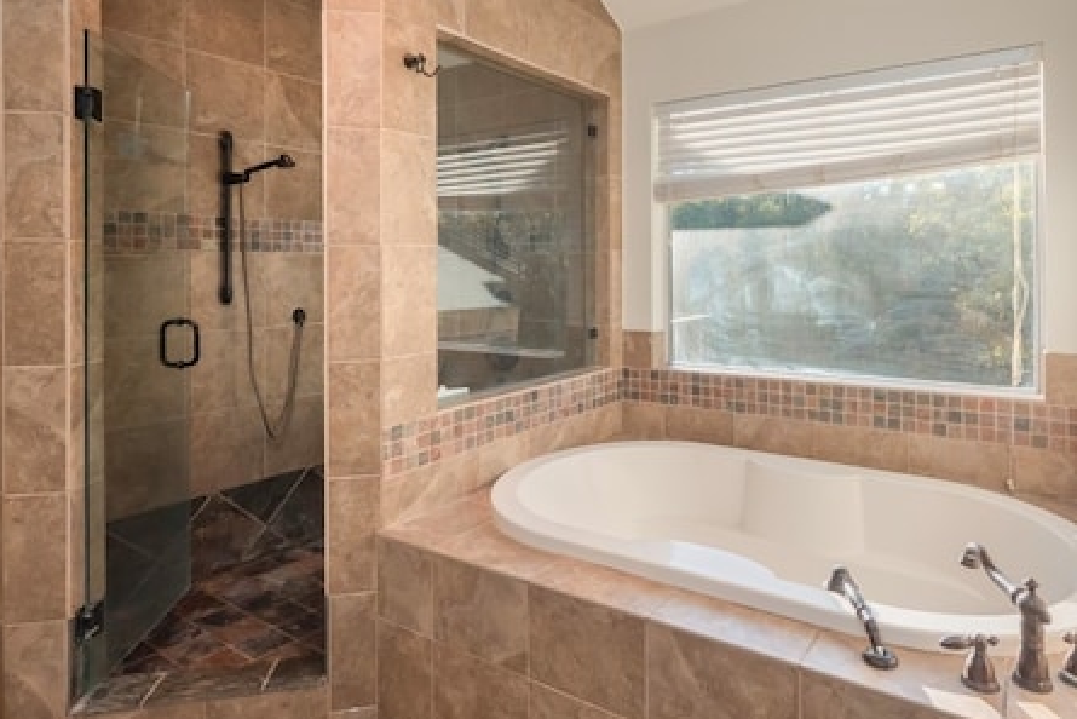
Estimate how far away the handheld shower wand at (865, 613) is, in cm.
127.7
